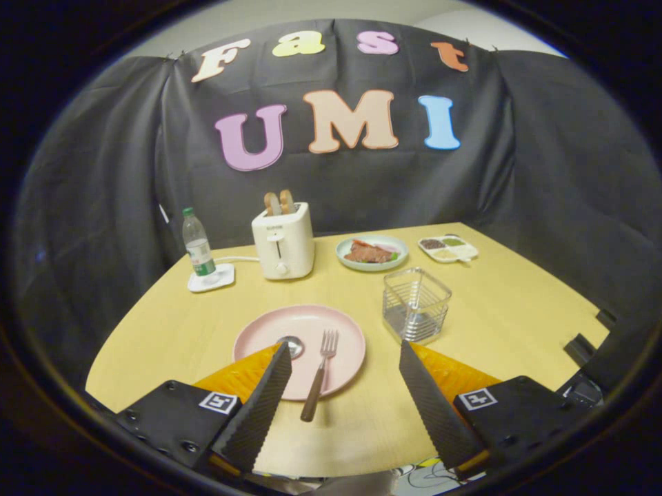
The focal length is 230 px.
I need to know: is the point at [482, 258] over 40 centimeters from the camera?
Yes

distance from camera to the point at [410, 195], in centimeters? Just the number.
84.1

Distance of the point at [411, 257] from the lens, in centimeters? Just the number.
58.7

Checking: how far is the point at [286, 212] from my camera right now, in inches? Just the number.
22.0

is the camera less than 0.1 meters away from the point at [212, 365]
No

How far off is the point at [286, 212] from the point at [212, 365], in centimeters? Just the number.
42.9

